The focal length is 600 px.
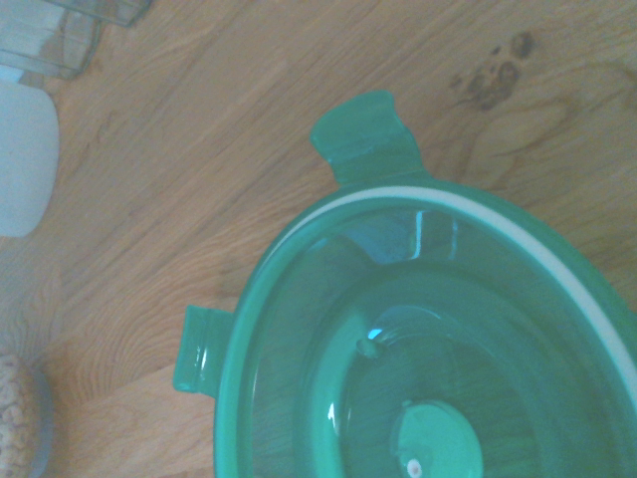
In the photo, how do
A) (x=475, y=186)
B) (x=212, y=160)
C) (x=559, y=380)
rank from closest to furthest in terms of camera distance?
(x=559, y=380) < (x=475, y=186) < (x=212, y=160)

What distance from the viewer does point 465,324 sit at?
0.176 m

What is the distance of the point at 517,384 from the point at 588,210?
5.1 centimetres

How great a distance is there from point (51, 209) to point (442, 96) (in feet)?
1.102

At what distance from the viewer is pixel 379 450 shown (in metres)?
0.199

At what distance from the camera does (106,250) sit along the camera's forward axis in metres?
0.369

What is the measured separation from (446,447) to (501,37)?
12.5 centimetres

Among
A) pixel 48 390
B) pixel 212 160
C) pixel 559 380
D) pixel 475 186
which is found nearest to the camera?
pixel 559 380

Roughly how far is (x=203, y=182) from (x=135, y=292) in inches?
3.25

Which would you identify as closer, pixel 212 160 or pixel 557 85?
pixel 557 85

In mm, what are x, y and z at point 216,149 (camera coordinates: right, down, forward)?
(-50, -44, 293)

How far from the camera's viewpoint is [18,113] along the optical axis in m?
0.436

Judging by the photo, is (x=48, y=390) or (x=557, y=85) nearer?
(x=557, y=85)

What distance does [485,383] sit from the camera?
0.174m

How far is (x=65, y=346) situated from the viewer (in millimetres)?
400

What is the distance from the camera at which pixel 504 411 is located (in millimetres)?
170

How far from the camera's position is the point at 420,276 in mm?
184

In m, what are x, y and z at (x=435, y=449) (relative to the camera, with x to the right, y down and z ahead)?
(0.035, 0.062, 0.181)

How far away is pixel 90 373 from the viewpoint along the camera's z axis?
0.369 meters

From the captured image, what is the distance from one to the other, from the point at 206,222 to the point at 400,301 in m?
0.133

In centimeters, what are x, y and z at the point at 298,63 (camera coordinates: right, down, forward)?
(-0.9, -7.5, 25.5)

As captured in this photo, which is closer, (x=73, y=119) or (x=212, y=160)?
(x=212, y=160)
